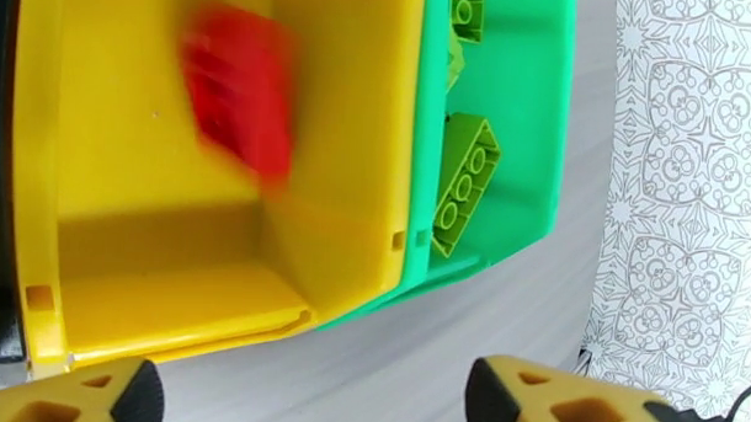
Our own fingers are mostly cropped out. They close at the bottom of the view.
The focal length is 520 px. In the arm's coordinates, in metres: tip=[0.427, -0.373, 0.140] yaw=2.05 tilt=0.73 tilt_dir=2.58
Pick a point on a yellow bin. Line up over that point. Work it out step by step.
Yellow bin: pixel (160, 303)
Spot straight below the gripper: (109, 235)
Error right in the image ≈ 0.010 m
Error up in the image ≈ -0.022 m
Image right, in the arm's axes = (cos(yaw), sin(yaw)) = (cos(2.05), sin(2.05)) = (-0.461, 0.887)
Image up, in the arm's axes = (-sin(yaw), cos(yaw)) = (-0.887, -0.461)
Move = error right · image right + error up · image up = 0.010 · (-0.461, 0.887) + (-0.022) · (-0.887, -0.461) = (0.015, 0.019) m
Target = tip + move = (0.427, -0.373) + (0.015, 0.019) = (0.442, -0.354) m
Length of the move = √(0.015² + 0.019²) = 0.024 m
Lined up before moving (within 0.02 m)? 0.024 ≥ 0.02, so no
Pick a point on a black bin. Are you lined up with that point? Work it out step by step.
Black bin: pixel (0, 148)
Spot straight below the gripper: (109, 235)
Error right in the image ≈ -0.045 m
Error up in the image ≈ 0.046 m
Image right, in the arm's axes = (cos(yaw), sin(yaw)) = (cos(2.05), sin(2.05)) = (-0.461, 0.887)
Image up, in the arm's axes = (-sin(yaw), cos(yaw)) = (-0.887, -0.461)
Move = error right · image right + error up · image up = -0.045 · (-0.461, 0.887) + 0.046 · (-0.887, -0.461) = (-0.020, -0.061) m
Target = tip + move = (0.427, -0.373) + (-0.020, -0.061) = (0.407, -0.434) m
Length of the move = √((-0.020)² + (-0.061)²) = 0.064 m
Lined up (within 0.02 m)? 0.064 ≥ 0.02, so no
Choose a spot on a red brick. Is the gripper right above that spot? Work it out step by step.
Red brick: pixel (240, 87)
Spot straight below the gripper: (109, 235)
Error right in the image ≈ 0.041 m
Error up in the image ≈ 0.054 m
Image right, in the arm's axes = (cos(yaw), sin(yaw)) = (cos(2.05), sin(2.05)) = (-0.461, 0.887)
Image up, in the arm's axes = (-sin(yaw), cos(yaw)) = (-0.887, -0.461)
Move = error right · image right + error up · image up = 0.041 · (-0.461, 0.887) + 0.054 · (-0.887, -0.461) = (-0.067, 0.011) m
Target = tip + move = (0.427, -0.373) + (-0.067, 0.011) = (0.360, -0.362) m
Length of the move = √((-0.067)² + 0.011²) = 0.068 m
Lined up (within 0.02 m)? 0.068 ≥ 0.02, so no
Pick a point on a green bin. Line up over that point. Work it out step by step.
Green bin: pixel (527, 26)
Spot straight below the gripper: (109, 235)
Error right in the image ≈ 0.191 m
Error up in the image ≈ 0.087 m
Image right, in the arm's axes = (cos(yaw), sin(yaw)) = (cos(2.05), sin(2.05)) = (-0.461, 0.887)
Image up, in the arm's axes = (-sin(yaw), cos(yaw)) = (-0.887, -0.461)
Move = error right · image right + error up · image up = 0.191 · (-0.461, 0.887) + 0.087 · (-0.887, -0.461) = (-0.165, 0.129) m
Target = tip + move = (0.427, -0.373) + (-0.165, 0.129) = (0.262, -0.244) m
Length of the move = √((-0.165)² + 0.129²) = 0.209 m
Lined up before moving (within 0.02 m)? 0.209 ≥ 0.02, so no
